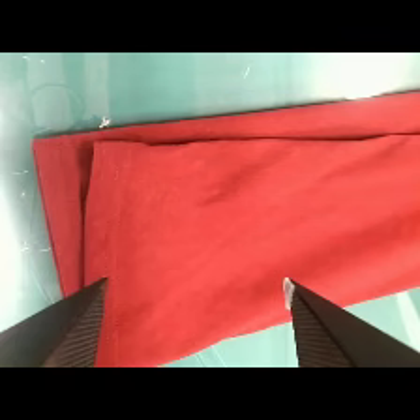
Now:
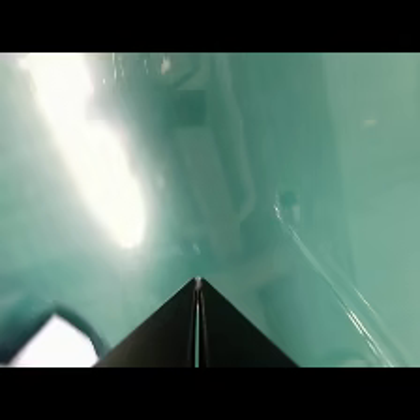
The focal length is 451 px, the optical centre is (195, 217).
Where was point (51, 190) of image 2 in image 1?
out of view
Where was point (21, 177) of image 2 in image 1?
out of view
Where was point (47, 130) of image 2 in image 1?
out of view
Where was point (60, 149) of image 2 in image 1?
out of view
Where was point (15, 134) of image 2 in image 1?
out of view
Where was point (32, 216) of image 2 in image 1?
out of view
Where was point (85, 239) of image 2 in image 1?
out of view
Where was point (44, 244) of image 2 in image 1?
out of view
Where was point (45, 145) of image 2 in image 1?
out of view
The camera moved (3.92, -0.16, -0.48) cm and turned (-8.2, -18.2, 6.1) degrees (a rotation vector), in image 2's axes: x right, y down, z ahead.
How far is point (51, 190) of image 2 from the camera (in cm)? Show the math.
Match in image 1: out of view, so can't triangulate
Depth ≈ 29.8 cm
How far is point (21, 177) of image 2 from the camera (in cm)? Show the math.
Match in image 1: out of view, so can't triangulate
Depth ≈ 29.2 cm
